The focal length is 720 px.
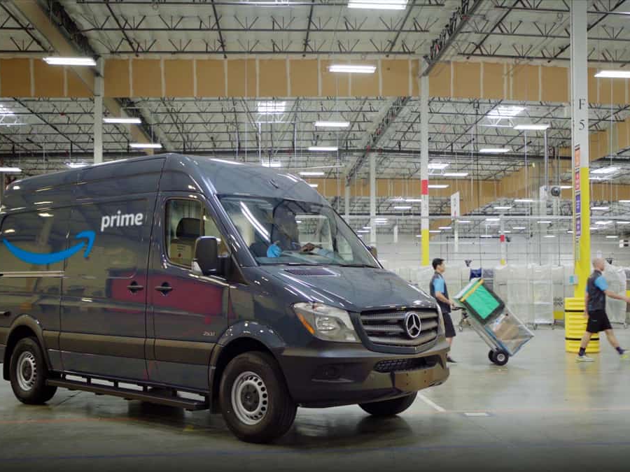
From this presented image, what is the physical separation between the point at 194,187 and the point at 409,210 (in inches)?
1777

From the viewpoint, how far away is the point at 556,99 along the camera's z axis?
22.5 metres

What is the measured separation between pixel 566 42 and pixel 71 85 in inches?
589

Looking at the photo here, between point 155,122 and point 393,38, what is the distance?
12.5m

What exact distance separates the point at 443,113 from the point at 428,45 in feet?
24.1

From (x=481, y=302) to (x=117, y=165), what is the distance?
635 centimetres

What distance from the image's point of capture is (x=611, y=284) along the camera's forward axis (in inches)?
791

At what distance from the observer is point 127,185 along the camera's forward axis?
7.04 metres

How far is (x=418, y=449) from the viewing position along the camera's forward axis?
5541mm

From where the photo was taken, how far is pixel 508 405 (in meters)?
7.50

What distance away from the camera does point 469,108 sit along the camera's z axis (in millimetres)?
28599

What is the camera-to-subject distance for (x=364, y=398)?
5542 millimetres

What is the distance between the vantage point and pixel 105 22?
68.4ft

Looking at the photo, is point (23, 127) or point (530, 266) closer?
point (530, 266)

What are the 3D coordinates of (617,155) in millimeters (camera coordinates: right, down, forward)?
(14368, -3825, 33544)

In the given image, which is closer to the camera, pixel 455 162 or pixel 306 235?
pixel 306 235

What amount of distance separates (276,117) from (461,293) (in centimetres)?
1950

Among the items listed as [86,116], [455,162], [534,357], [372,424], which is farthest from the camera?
[455,162]

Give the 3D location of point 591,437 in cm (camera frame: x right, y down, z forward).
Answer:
(227, 166, 583)

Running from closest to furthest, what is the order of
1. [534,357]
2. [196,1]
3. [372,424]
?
[372,424], [534,357], [196,1]

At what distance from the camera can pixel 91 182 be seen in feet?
24.5

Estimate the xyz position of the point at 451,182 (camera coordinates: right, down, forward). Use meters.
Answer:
(7.73, -3.02, 40.62)

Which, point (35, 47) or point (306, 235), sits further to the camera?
point (35, 47)
